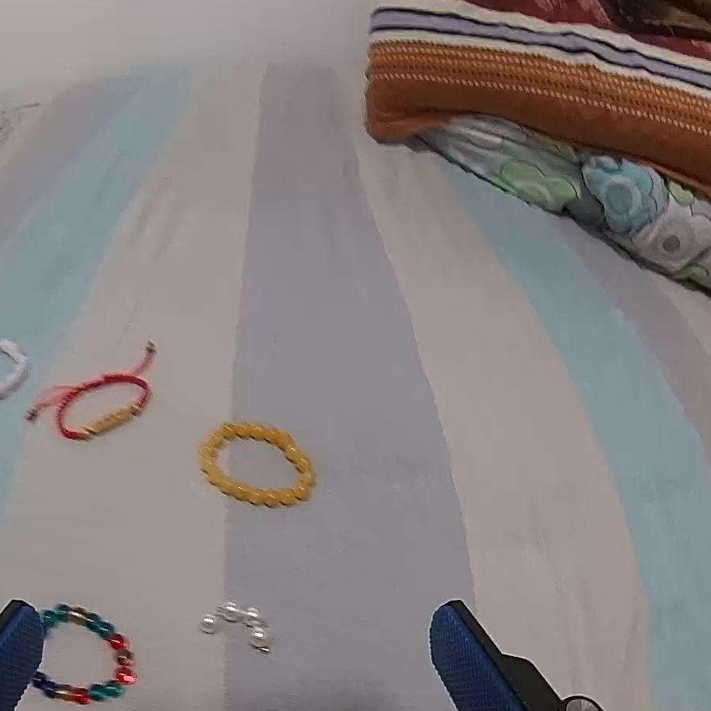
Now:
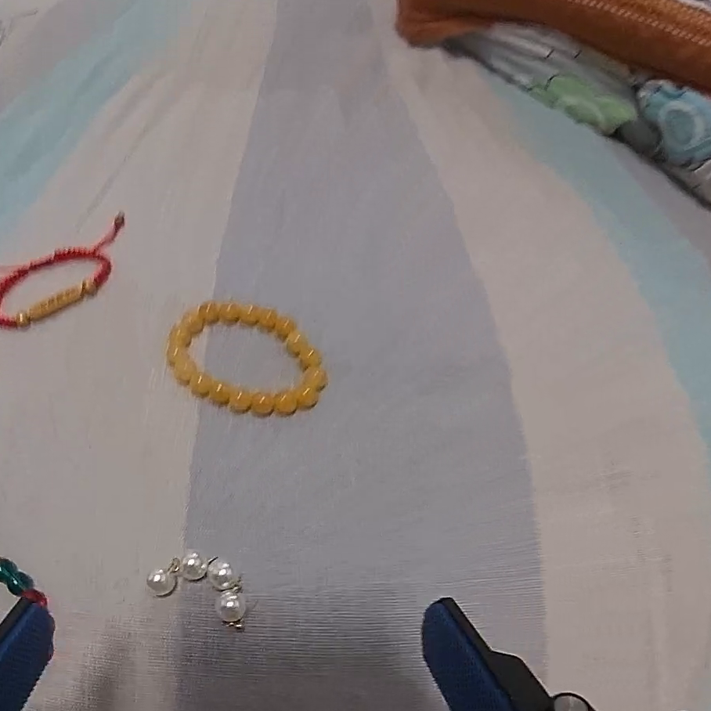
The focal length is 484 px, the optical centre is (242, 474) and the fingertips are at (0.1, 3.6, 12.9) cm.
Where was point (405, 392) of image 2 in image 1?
[372, 484]
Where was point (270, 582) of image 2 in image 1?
[285, 619]
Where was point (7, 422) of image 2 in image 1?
[83, 514]
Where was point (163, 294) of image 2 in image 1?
[192, 415]
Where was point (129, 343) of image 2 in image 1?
[171, 454]
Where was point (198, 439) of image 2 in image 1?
[228, 525]
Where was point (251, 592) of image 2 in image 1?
[273, 627]
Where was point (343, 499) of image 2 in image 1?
[331, 561]
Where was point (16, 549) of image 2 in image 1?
[97, 606]
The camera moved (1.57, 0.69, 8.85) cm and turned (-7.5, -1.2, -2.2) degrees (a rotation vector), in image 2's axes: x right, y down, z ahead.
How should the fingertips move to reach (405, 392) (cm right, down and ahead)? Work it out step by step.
In image 1: (372, 484)
Lens distortion: too large to triangulate
Depth: about 20.7 cm
Right of the camera: about 7.4 cm
Down from the camera: about -3.7 cm
Offset = (right, down, depth) - fingertips = (7.4, -3.7, 20.7) - (0.1, 3.6, 12.9) = (7.3, -7.3, 7.8) cm
If I closed now, would that point be between the fingertips? no
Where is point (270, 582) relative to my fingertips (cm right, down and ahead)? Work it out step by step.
In image 1: (285, 619)
Lens distortion: too large to triangulate
Depth: about 17.7 cm
Right of the camera = (x - centre x) * depth / focal length = (270 - 242) * 17.7 / 484 = 1.0 cm
Down from the camera = (y - centre y) * depth / focal length = (582 - 474) * 17.7 / 484 = 3.9 cm
Offset = (right, down, depth) - fingertips = (1.0, 3.9, 17.7) - (0.1, 3.6, 12.9) = (0.9, 0.3, 4.8) cm
If I closed now, would that point be between the fingertips? no
